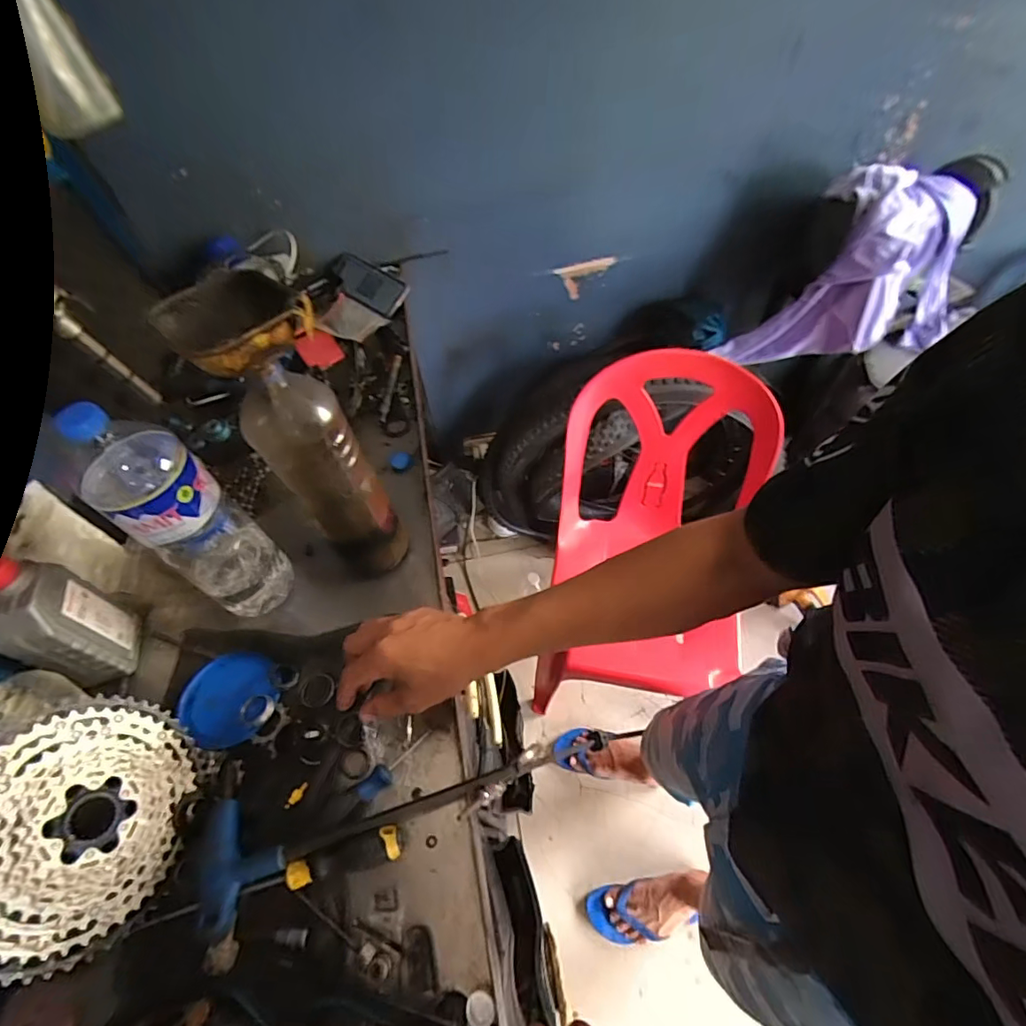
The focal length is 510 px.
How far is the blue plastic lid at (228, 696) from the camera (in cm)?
56.3
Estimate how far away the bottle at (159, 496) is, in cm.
52.1
